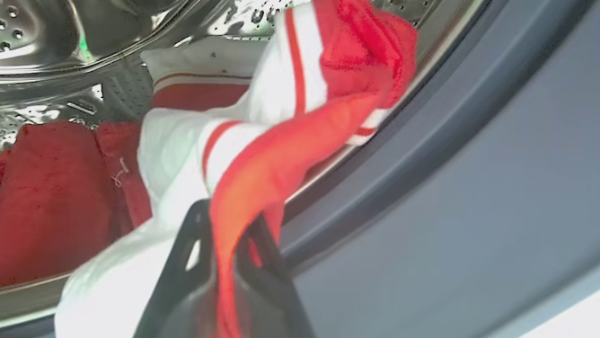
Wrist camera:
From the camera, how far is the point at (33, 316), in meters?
Approx. 0.173 meters
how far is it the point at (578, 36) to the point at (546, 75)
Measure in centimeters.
Approx. 1.4 centimeters
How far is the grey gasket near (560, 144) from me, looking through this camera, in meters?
Approx. 0.150 meters
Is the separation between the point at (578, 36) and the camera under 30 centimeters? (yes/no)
Yes
